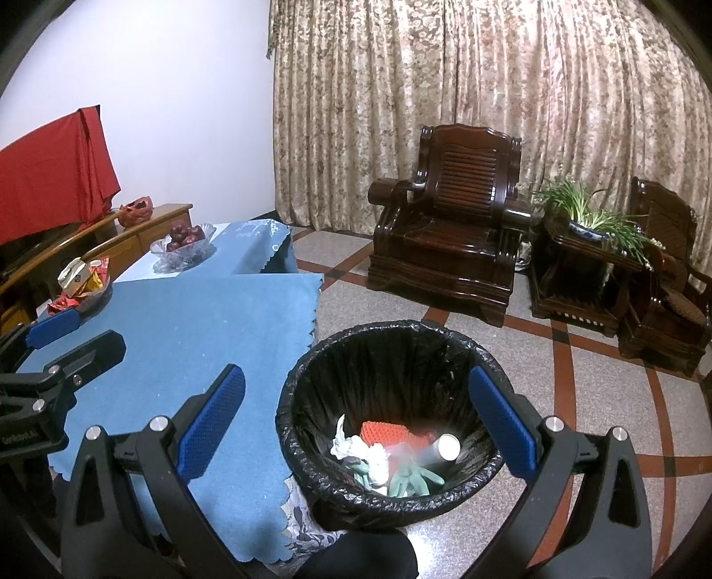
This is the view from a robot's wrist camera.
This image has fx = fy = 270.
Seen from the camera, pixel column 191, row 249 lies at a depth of 0.78 m.
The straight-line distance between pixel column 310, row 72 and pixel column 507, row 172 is 1.88 m.
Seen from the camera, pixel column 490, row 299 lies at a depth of 1.22 m.
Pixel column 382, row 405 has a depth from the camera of 0.54 m.
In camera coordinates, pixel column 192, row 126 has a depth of 1.56 m.
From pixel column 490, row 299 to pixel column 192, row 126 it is 2.38 m.
